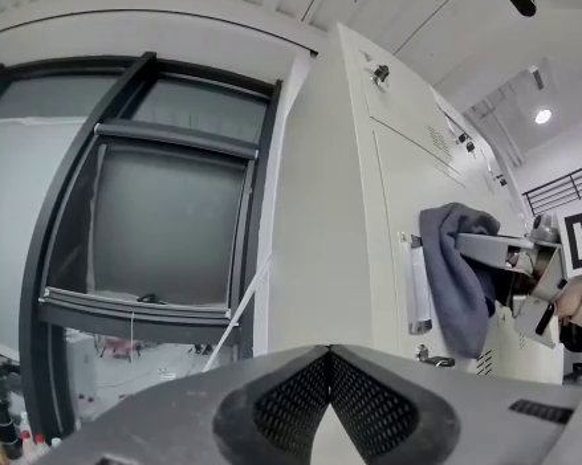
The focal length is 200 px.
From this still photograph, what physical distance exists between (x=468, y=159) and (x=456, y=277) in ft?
1.469

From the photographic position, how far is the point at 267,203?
79.7cm

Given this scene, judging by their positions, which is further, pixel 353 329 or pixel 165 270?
pixel 165 270

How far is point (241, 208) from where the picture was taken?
92.3 cm

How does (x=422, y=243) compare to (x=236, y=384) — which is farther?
(x=422, y=243)

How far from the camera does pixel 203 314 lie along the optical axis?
2.339 ft

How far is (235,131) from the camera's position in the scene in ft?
4.019

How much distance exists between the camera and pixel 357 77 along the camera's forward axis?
292mm

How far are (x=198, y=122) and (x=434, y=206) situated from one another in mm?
1386

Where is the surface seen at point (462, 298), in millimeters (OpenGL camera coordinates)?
(184, -73, -163)

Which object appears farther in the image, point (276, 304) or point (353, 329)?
point (276, 304)

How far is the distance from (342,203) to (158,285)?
0.890m

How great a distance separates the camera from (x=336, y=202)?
0.819ft

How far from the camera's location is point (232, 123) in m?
1.242

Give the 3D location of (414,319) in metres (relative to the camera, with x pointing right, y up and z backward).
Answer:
(0.121, -0.089, -0.166)

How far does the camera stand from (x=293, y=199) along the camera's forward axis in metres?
0.443

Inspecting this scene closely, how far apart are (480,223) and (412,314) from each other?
0.142 meters

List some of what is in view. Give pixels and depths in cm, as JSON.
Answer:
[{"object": "cloth", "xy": [460, 276], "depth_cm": 16.7}]
